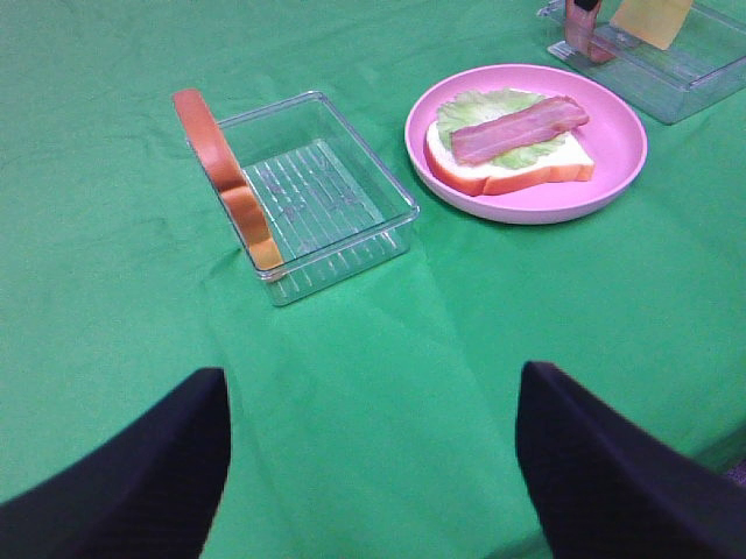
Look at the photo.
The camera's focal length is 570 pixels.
Prompt: To slide the sandwich away from the centre of the photo, which side of it should you push on, left or right?
A. right
B. left
Response: B. left

Prompt: In a list sorted by decreasing x-coordinate, would an object exactly at the image centre come after or before the sandwich?
A. after
B. before
Response: A. after

Prompt: From the camera's view, which way should the gripper move to get away from the bacon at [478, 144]: left or right?
A. right
B. left
Response: B. left

